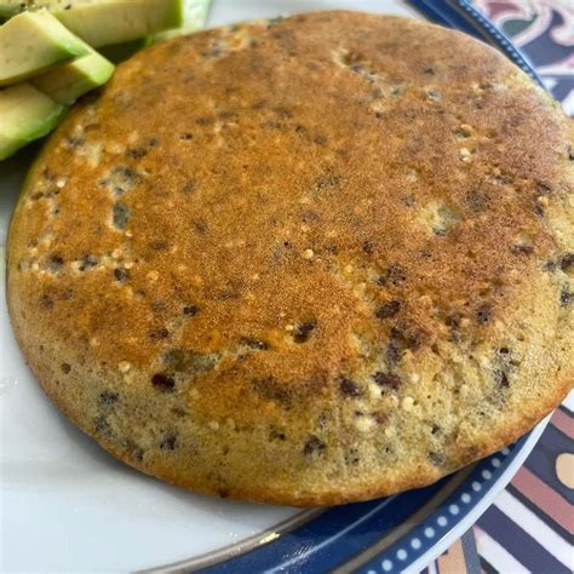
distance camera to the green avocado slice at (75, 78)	34.4 centimetres.
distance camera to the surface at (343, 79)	33.8 centimetres.
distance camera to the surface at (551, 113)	32.7 centimetres.
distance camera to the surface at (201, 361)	28.1 centimetres.
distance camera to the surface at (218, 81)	34.2 centimetres.
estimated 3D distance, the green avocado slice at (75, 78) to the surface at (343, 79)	9.1 centimetres.
